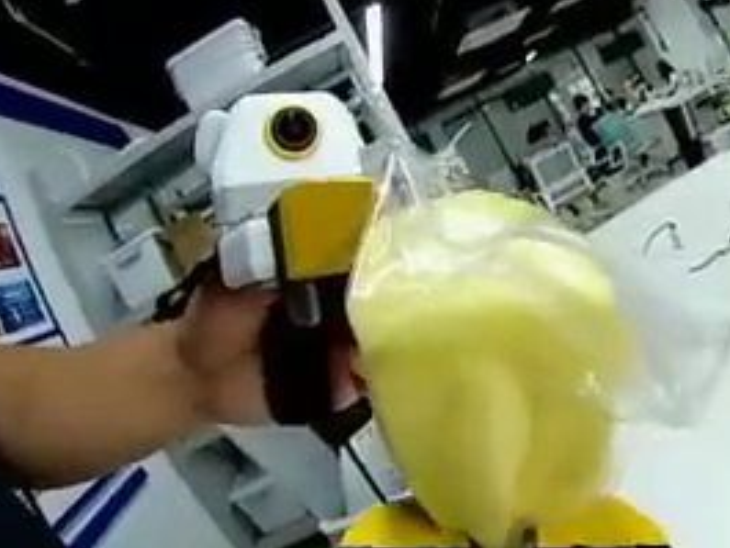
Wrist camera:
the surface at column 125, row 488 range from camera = 198.9 centimetres
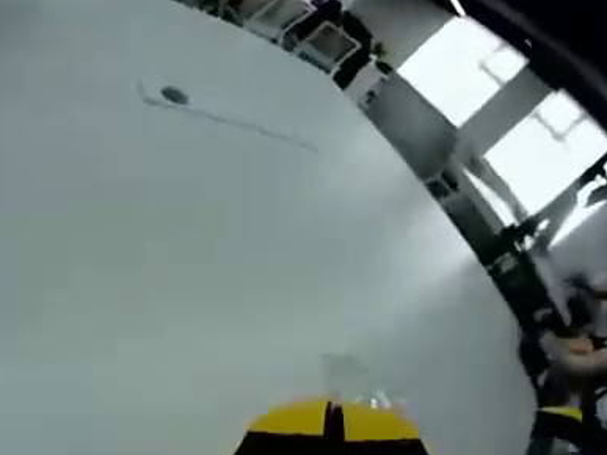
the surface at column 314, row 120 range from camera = 63.4 centimetres
